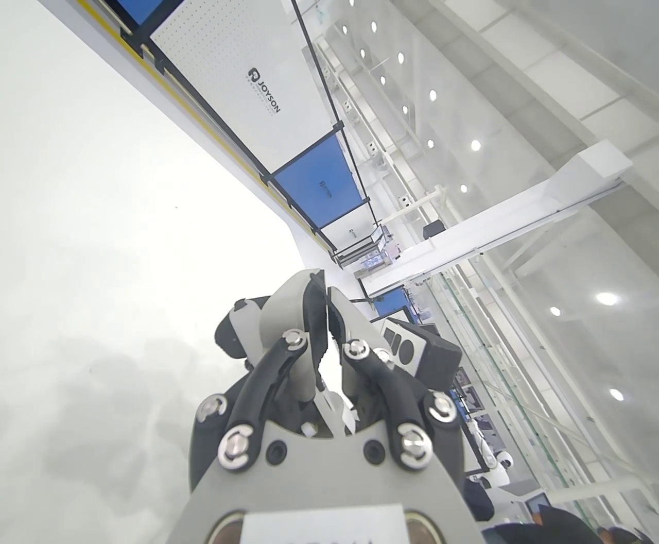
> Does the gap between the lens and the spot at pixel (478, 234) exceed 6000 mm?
No
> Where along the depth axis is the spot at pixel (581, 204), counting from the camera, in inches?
Estimated at 79.2 in.
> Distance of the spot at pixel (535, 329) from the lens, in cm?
The spot at pixel (535, 329) sits about 359.5 cm away.
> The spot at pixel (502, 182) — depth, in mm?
3107 mm or so.
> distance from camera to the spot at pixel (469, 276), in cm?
Somewhere near 454.2 cm.
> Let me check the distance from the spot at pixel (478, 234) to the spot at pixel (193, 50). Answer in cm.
Looks like 305.0 cm.
